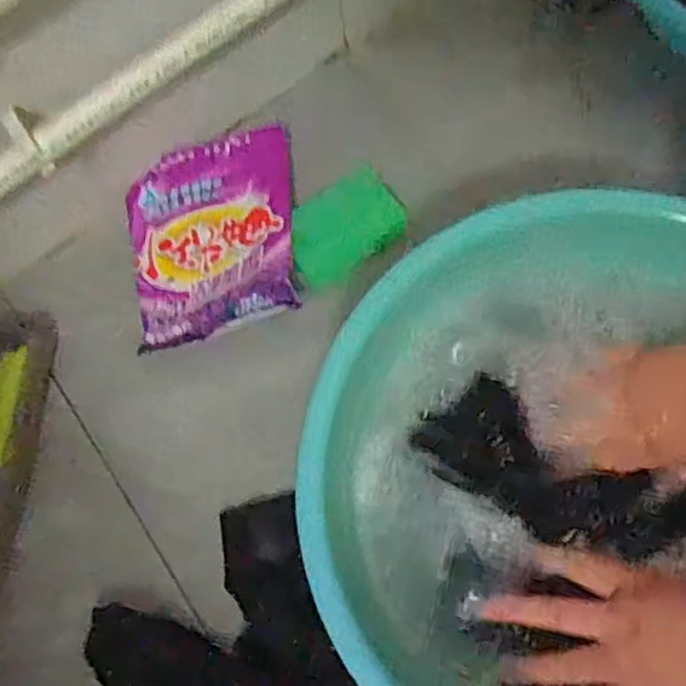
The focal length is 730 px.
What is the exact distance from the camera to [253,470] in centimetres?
62.6

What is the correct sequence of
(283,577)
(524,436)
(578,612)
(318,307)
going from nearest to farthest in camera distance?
(578,612) → (524,436) → (283,577) → (318,307)

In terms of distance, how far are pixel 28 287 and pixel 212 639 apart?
0.347 meters

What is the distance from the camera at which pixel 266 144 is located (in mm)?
675

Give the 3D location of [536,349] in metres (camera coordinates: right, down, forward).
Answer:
(0.140, 0.004, 0.528)

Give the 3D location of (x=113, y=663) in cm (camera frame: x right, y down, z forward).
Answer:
(-18.5, 25.8, 57.9)

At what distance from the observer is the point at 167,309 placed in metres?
0.644

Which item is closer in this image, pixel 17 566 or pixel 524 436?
pixel 524 436

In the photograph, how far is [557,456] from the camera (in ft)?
1.711

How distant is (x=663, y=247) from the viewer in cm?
49.2

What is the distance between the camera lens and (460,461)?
1.720ft

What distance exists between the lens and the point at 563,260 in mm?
513

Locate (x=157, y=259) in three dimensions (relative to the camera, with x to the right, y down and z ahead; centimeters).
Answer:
(-16.7, -7.5, 65.8)

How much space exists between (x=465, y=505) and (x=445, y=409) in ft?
0.227

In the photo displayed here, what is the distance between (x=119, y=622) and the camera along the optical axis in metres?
0.589

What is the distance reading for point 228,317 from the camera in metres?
0.620

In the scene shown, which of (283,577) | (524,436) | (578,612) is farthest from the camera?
(283,577)

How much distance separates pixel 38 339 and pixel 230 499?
22.3 cm

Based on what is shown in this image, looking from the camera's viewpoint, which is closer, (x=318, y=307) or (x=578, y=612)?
(x=578, y=612)

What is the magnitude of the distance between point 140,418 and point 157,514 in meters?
0.089

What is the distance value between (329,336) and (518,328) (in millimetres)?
192

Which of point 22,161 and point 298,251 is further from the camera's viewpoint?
point 298,251

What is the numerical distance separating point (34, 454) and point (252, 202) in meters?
0.288
